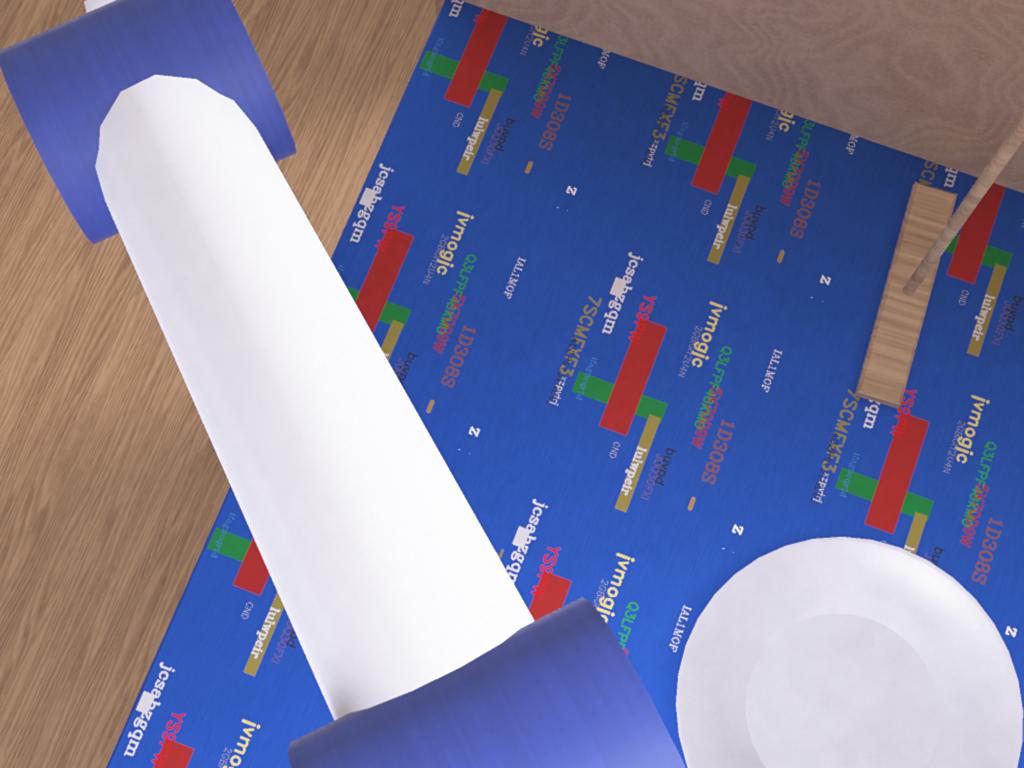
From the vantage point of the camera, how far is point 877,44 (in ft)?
3.334

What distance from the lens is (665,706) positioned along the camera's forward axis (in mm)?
1029

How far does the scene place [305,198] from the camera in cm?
210.6

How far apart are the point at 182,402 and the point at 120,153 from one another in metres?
1.374

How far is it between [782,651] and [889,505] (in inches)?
4.85

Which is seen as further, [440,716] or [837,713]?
[837,713]

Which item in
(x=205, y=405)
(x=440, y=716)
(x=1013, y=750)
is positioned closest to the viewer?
(x=440, y=716)

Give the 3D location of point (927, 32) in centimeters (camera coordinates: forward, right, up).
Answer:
(98.3, 25.5, 21.6)

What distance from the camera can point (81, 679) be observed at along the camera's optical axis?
6.352 feet

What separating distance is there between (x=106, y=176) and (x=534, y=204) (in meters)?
0.472

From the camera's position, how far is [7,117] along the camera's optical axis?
2.141 meters

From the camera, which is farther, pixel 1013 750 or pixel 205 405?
pixel 1013 750

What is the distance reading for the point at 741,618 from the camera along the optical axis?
3.378 ft

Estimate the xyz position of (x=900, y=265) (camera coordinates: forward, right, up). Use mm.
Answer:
(1097, 266, 81)

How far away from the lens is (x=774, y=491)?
1067mm

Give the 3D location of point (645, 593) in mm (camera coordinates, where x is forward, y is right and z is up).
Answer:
(1049, 87, -137)

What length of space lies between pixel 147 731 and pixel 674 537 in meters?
0.364

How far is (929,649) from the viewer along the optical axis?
1.031 metres

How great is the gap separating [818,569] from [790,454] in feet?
0.272

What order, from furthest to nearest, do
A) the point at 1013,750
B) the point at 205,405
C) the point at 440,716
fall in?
the point at 1013,750, the point at 205,405, the point at 440,716

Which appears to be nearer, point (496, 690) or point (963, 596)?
point (496, 690)

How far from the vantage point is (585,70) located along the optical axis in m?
1.153

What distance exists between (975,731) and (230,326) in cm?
61.8
